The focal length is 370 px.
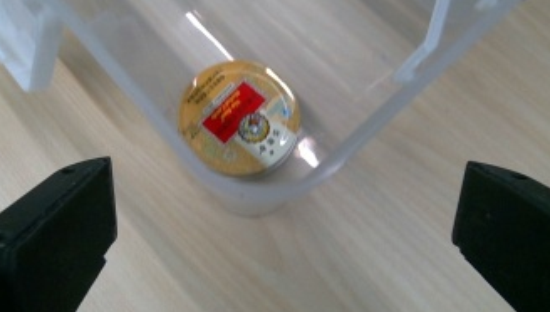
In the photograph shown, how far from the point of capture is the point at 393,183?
0.234 metres

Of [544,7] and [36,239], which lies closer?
[36,239]

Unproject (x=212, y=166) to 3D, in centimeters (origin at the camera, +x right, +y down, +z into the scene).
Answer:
(-3.6, 0.6, 20.4)

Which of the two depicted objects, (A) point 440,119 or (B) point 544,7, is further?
(B) point 544,7

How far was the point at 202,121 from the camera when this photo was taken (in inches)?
8.06

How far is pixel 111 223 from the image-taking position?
88mm

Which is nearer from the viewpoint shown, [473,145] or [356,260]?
[356,260]

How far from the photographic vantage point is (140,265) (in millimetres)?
204

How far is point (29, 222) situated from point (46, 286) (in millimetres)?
12

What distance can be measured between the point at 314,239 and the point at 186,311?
83mm

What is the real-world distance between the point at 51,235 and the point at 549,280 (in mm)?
93

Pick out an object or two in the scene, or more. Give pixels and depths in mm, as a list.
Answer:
- round gold tin (238, 118): 207 mm

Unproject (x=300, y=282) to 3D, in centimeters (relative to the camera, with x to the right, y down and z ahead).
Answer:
(1.4, 7.2, 21.2)

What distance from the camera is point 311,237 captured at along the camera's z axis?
21.9 centimetres

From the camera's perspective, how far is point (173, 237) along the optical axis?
0.690 feet

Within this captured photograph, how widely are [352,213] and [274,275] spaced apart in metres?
0.060

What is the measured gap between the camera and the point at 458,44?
0.865 ft

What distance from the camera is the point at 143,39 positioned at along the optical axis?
24.4 centimetres
